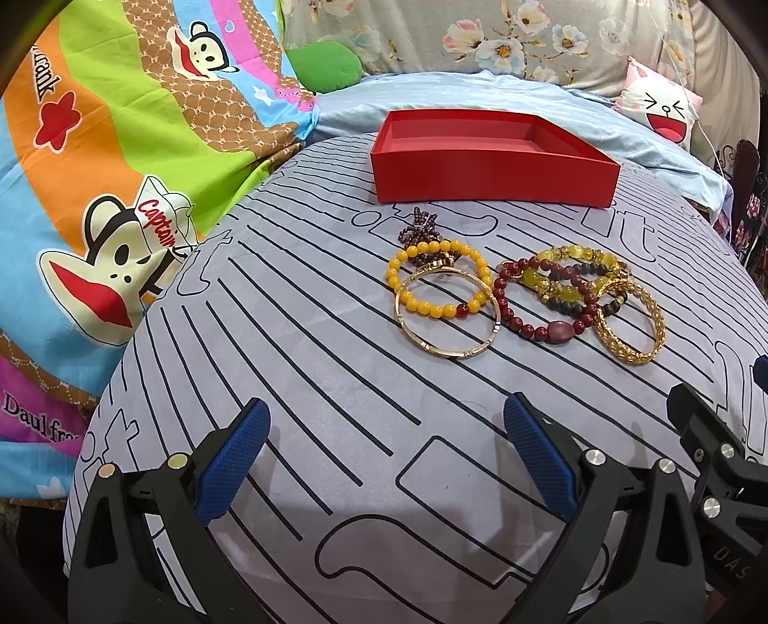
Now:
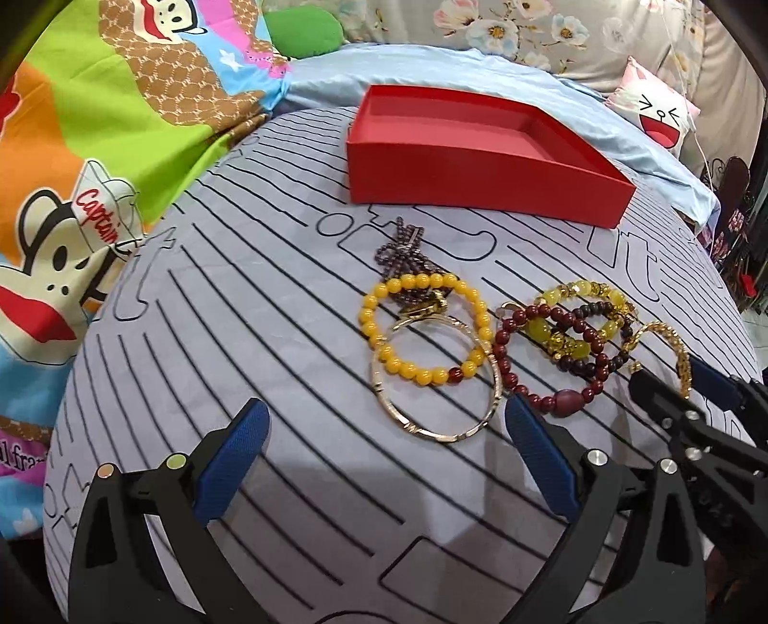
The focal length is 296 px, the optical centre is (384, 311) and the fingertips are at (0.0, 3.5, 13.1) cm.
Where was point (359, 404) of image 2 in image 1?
[386, 335]
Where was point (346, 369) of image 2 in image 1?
[376, 311]
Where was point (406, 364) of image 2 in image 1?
[422, 302]
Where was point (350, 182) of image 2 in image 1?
[377, 188]
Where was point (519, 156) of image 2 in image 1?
[514, 151]
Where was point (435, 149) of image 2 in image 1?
[444, 152]
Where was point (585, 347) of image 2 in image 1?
[574, 292]
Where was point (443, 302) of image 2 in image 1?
[451, 260]
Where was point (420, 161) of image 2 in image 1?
[430, 164]
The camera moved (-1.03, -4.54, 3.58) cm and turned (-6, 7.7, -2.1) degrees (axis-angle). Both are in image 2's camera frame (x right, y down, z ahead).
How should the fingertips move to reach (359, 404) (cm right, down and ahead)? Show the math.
In image 1: (386, 335)
Lens distortion: small
Corrected for the turn = (386, 335) rotated by (6, -7.7, 2.1) degrees = (346, 303)
Parallax in y = 303 - 404 = -101 px
Pixels from centre = 303 - 311 = -8 px
Depth = (focal length * move down - pixels from centre * move ahead) / parallax = (296 * (-4.54) - (-8) * 3.58) / (-101) = (-1343.84 - (-28.64)) / (-101) = -1315.2 / (-101) = 13.0 cm
Right of the camera ~ -1.1 cm
Down from the camera ~ 4.3 cm
Offset = (right, down, depth) - fingertips = (-1.1, 4.3, 13.0) - (0.0, 3.5, 13.1) = (-1.1, 0.8, -0.1) cm
Between the fingers? yes
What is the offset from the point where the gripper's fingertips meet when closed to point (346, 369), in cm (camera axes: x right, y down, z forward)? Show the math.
In image 1: (376, 311)
Lens distortion: small
Corrected for the turn = (376, 311) rotated by (6, -7.7, 2.1) degrees = (336, 279)
Parallax in y = 279 - 369 = -90 px
Pixels from centre = 279 - 311 = -32 px
Depth = (focal length * move down - pixels from centre * move ahead) / parallax = (296 * (-4.54) - (-32) * 3.58) / (-90) = (-1343.84 - (-114.56)) / (-90) = -1229.28 / (-90) = 13.7 cm
Right of the camera = (x - centre x) * depth / focal length = (346 - 384) * 13.7 / 296 = -1.8 cm
Down from the camera = (y - centre y) * depth / focal length = (369 - 311) * 13.7 / 296 = 2.7 cm
Offset = (right, down, depth) - fingertips = (-1.8, 2.7, 13.7) - (0.0, 3.5, 13.1) = (-1.8, -0.8, 0.6) cm
Between the fingers? maybe
